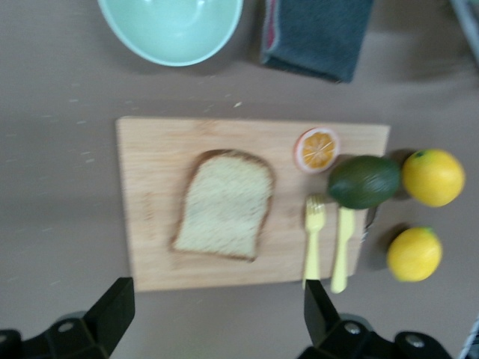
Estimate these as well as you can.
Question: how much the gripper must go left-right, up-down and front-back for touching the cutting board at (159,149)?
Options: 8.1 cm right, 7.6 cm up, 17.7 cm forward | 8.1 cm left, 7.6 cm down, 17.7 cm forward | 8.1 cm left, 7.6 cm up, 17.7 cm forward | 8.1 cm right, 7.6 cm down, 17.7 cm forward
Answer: 8.1 cm left, 7.6 cm up, 17.7 cm forward

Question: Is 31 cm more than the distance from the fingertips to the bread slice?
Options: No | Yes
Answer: Yes

